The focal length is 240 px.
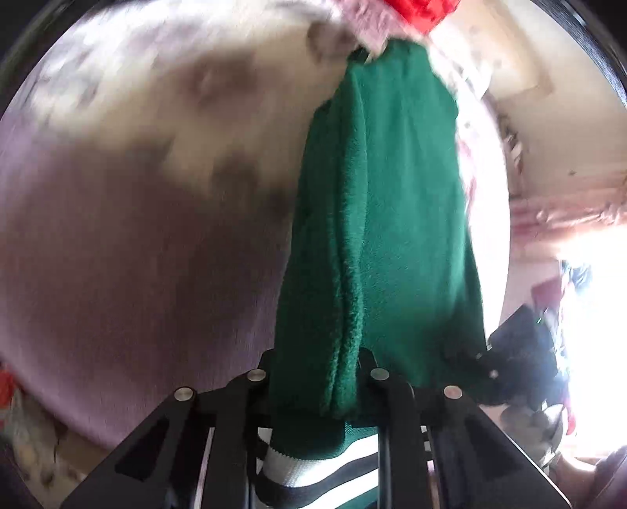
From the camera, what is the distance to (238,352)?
17.3 centimetres

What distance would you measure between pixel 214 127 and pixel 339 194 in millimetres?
141

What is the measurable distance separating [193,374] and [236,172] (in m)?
0.166

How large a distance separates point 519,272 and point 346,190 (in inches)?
68.01

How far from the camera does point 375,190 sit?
0.202 m

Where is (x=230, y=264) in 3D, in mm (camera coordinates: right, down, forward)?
(-66, -1, 177)

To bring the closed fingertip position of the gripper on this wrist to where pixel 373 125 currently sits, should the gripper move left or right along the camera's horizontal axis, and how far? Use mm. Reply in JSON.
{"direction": "right", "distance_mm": 56}

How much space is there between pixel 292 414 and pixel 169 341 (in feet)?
0.416

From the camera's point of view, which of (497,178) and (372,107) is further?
(497,178)

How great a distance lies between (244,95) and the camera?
18.2cm

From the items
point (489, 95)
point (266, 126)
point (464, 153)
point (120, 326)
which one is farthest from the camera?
point (489, 95)

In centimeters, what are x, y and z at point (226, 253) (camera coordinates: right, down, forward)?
(-6.9, -1.0, 17.5)

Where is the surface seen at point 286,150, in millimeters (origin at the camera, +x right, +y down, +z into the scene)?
(-28, -108, 204)

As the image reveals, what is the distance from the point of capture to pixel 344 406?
0.070 metres

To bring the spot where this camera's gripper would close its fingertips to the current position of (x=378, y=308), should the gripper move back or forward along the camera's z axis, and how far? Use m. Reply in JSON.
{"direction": "forward", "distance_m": 0.066}

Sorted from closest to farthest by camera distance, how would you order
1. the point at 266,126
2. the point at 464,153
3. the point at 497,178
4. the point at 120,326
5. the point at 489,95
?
the point at 120,326 < the point at 266,126 < the point at 464,153 < the point at 497,178 < the point at 489,95

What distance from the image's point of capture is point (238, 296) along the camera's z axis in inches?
7.03

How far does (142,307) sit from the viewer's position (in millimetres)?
140

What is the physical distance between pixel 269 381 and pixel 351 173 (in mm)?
106

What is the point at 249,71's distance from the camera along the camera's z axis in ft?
0.604

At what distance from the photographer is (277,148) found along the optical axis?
7.85 inches

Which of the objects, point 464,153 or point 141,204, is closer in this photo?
point 141,204

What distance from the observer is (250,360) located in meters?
0.178

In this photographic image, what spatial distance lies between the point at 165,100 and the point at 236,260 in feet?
0.532

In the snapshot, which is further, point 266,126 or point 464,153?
point 464,153

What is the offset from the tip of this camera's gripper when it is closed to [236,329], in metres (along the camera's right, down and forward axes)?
(-0.062, 0.014, 0.045)

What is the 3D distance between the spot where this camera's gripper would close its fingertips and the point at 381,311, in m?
0.087
